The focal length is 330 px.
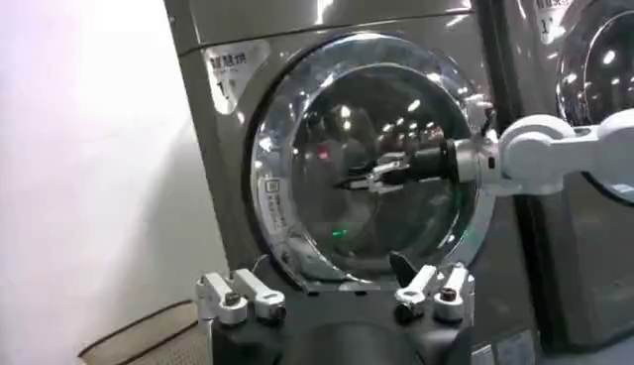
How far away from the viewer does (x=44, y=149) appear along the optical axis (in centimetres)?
126.4

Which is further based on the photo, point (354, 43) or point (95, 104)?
point (95, 104)

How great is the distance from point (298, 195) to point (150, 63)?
1.164 metres

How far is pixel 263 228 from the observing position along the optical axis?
0.597 metres

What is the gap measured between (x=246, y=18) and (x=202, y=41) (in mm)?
90

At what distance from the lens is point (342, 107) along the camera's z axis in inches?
26.17

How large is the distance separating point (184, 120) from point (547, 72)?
1341 millimetres

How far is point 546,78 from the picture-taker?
812 mm

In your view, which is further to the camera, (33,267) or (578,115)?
(33,267)

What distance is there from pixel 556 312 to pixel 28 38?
6.549 feet

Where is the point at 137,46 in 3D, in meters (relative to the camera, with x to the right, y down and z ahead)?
(-0.762, -0.586, 1.391)

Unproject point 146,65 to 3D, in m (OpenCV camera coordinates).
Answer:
(-0.730, -0.505, 1.405)

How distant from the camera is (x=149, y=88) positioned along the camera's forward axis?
1.410m

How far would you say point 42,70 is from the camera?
1.267 meters

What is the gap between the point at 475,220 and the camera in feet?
2.259

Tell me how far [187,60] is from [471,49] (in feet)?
2.024

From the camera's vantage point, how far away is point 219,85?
583 mm

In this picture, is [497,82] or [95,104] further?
[95,104]

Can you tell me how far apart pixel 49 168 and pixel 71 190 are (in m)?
0.116

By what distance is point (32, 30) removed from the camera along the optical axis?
1.261 metres

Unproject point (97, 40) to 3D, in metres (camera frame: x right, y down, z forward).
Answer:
(-0.896, -0.587, 1.336)
